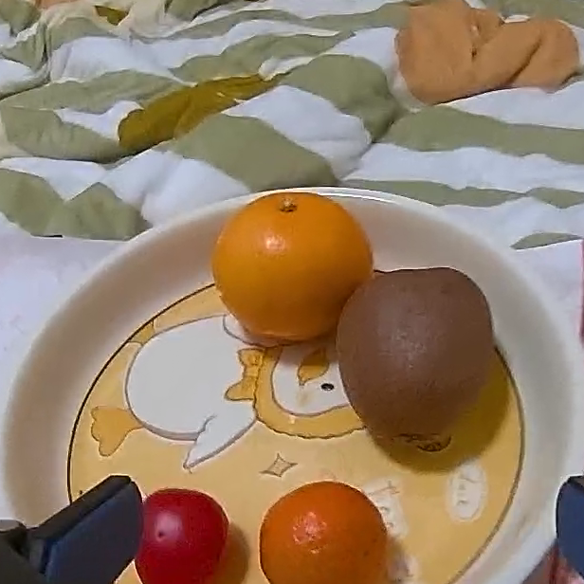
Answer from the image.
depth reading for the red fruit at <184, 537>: 19 centimetres.
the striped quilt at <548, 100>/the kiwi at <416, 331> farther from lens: The striped quilt.
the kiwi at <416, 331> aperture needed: 5 centimetres.
